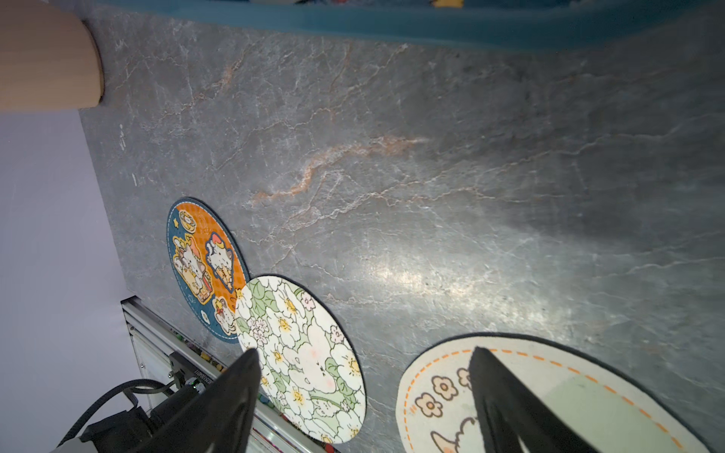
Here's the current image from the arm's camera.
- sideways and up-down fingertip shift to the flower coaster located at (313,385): left: 0.050 m, down: 0.163 m
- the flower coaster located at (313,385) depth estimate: 0.255 m
